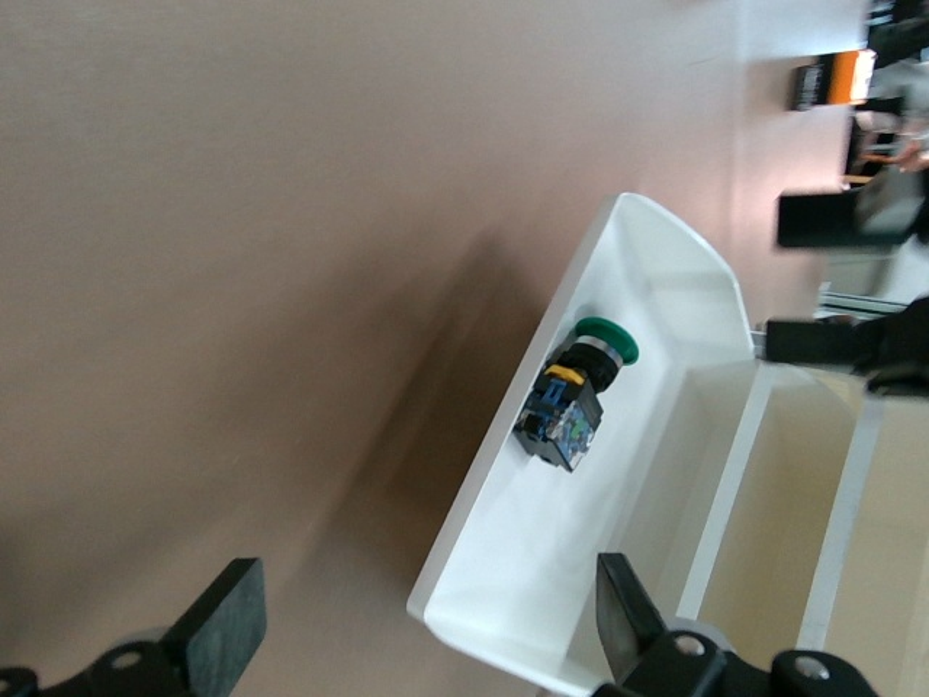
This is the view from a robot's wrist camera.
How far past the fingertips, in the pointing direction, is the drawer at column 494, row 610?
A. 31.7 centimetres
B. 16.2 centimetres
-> B
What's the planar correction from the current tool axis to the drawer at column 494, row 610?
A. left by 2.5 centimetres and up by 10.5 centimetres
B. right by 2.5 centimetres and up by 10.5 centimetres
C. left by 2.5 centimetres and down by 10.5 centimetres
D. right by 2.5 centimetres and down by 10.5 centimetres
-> D
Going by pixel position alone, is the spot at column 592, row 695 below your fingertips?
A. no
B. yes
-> B
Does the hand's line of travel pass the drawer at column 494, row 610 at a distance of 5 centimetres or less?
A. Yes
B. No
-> B
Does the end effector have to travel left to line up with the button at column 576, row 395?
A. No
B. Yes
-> A
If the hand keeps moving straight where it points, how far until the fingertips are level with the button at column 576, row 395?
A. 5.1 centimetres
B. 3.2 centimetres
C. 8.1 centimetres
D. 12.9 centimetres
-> D
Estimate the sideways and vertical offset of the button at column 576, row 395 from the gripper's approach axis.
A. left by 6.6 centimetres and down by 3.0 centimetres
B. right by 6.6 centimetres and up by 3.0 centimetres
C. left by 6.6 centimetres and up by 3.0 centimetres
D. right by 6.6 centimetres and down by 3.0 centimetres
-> B
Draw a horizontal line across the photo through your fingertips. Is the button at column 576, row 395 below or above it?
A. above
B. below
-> A
